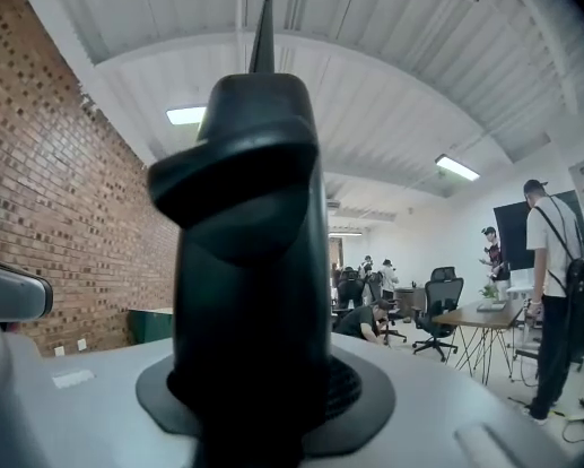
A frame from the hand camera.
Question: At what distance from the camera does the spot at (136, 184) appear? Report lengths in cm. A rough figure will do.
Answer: 132 centimetres

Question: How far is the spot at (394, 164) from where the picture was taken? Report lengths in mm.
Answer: 2362 millimetres

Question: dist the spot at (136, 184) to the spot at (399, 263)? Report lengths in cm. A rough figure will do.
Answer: 502 centimetres

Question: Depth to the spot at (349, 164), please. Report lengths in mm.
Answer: 2416 millimetres

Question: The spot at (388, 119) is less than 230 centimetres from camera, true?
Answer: Yep

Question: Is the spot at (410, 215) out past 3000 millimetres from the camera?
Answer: Yep

